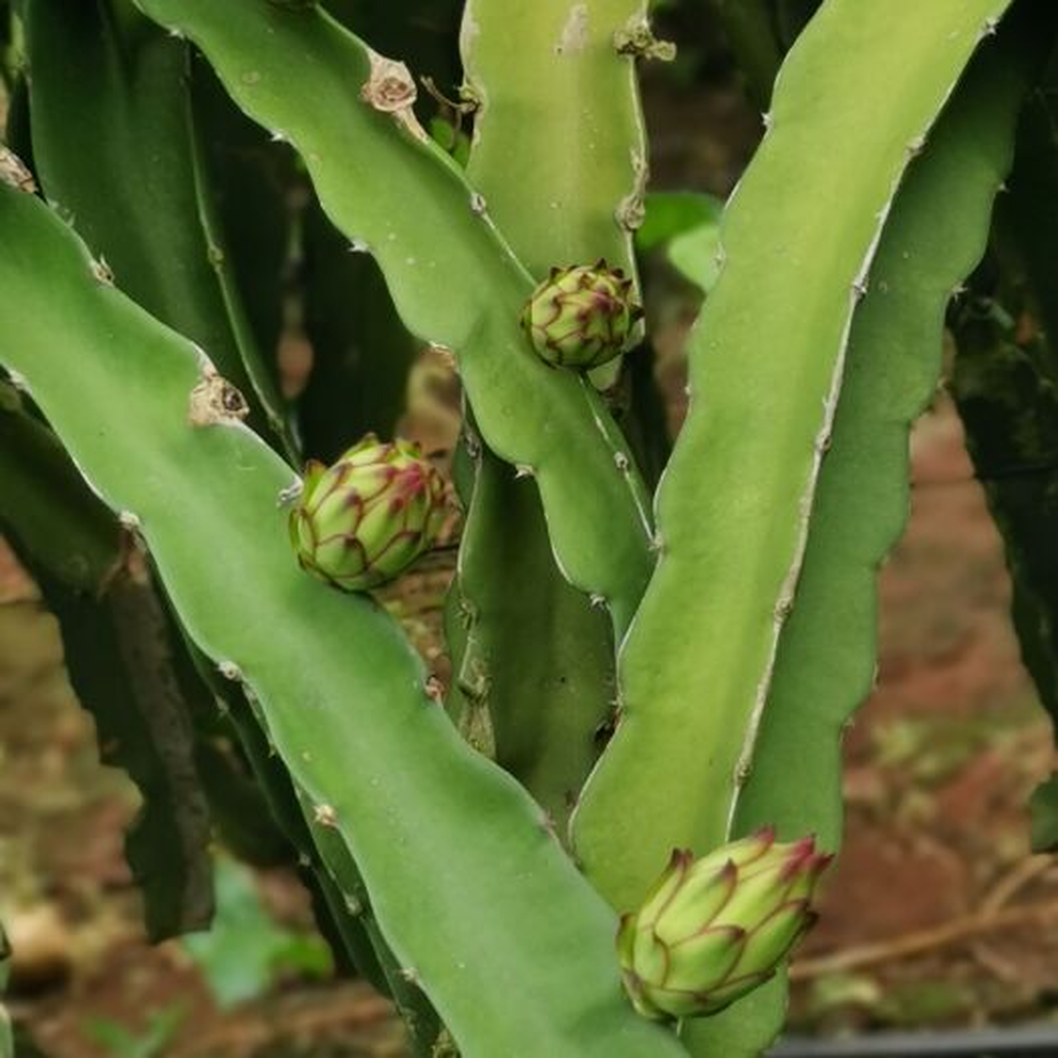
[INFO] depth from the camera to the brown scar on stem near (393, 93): 85.4 cm.
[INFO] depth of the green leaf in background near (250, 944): 165.7 cm.
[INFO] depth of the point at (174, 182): 92.3 cm.
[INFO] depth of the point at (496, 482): 85.9 cm.
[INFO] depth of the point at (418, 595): 108.0 cm.
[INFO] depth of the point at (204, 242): 92.3 cm.
